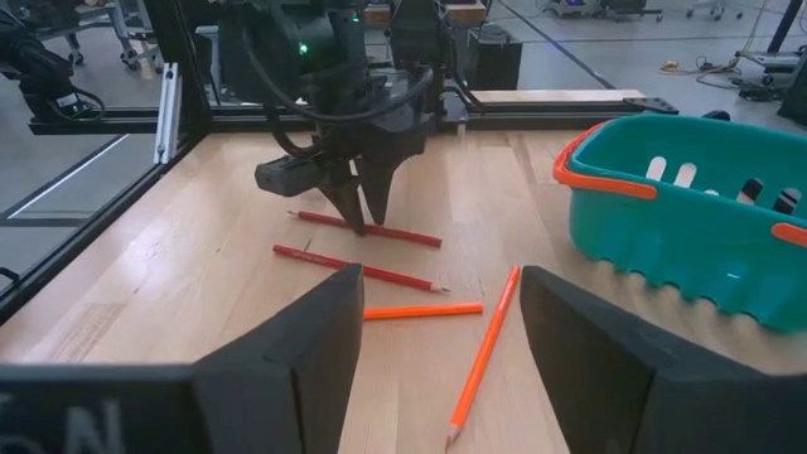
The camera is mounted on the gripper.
Please report the distance between the fingertips and the red stick seen at column 376, row 273.
Answer:
~261 mm
Given the gripper's current pointing direction, how far ahead of the fingertips is the orange pencil seen at column 486, row 348?
Answer:
~151 mm
What is the current distance between the fingertips and the teal basket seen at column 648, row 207?
Answer:
~257 mm
How big is the sideways gap from the hand to the orange pencil seen at column 486, row 348, and which way?
Answer:
right by 48 mm
